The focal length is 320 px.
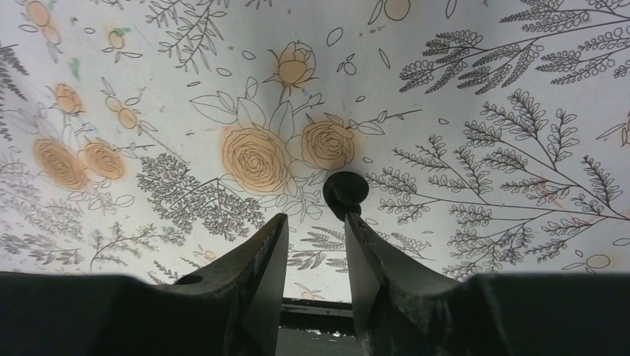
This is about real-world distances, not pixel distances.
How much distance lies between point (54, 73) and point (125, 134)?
4.7 centimetres

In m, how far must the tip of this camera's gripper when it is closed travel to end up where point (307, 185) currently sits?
0.027

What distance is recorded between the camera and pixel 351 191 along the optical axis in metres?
0.161

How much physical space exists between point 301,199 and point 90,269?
0.226 meters

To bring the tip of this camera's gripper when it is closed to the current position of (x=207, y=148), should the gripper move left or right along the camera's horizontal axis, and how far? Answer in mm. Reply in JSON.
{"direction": "left", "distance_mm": 59}

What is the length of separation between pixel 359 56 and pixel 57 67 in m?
0.164

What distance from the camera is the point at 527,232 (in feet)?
0.496

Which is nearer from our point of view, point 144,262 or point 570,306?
point 570,306

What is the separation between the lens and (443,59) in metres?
0.122

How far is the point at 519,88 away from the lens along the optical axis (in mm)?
121

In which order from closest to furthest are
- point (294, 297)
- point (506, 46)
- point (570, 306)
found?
1. point (570, 306)
2. point (506, 46)
3. point (294, 297)

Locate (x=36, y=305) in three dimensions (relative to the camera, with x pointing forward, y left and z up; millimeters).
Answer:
(32, 28, -13)

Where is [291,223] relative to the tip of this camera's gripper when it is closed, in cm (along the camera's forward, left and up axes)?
(3.8, 1.5, -0.6)

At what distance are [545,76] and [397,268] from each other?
9.4 cm

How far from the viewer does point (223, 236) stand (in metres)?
0.209

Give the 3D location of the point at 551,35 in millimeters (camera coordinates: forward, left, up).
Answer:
(110, -81, 51)

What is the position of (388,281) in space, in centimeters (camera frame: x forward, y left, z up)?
(7.3, -1.6, -2.3)

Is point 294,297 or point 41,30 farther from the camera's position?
point 294,297

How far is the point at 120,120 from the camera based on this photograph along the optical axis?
0.180 meters

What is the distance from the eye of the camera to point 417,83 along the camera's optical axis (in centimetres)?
12.9

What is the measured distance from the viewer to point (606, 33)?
10.6 cm

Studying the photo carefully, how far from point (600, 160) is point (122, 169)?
247mm

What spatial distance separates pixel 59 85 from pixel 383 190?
18.8 centimetres

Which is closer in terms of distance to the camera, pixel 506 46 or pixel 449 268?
pixel 506 46

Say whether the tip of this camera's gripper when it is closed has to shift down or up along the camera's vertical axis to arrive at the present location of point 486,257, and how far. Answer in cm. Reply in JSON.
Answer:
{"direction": "down", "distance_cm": 2.1}

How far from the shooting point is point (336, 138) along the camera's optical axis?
0.152 metres

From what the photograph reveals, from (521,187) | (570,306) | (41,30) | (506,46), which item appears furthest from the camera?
(41,30)
